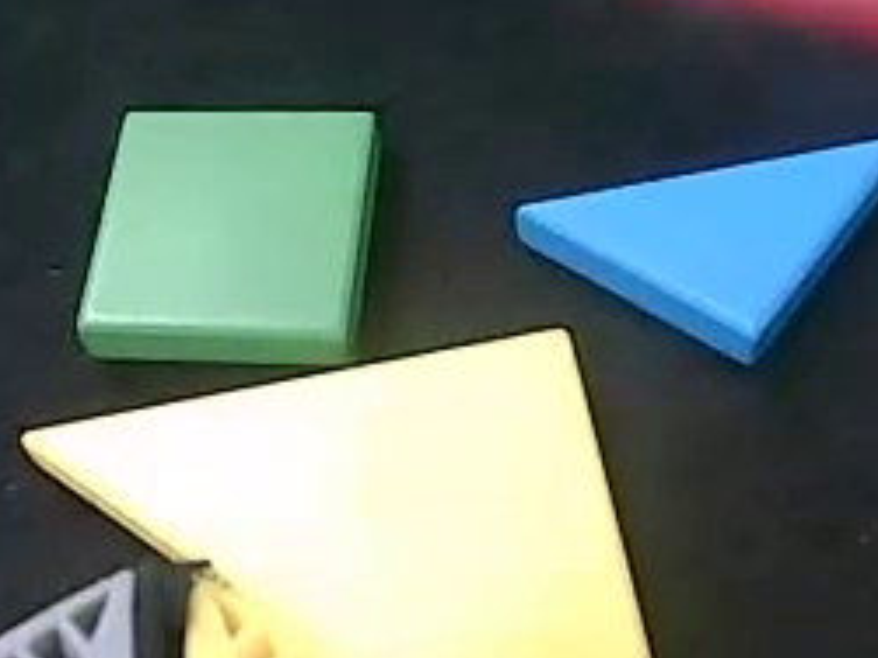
To fit around the green square located at [236, 225], the fingers should spread 3 cm.
From the lens, the light blue triangle located at [715, 246] is about 18 cm away.
The yellow triangle located at [414, 505] and the light blue triangle located at [715, 246] sit about 5 cm from each other.
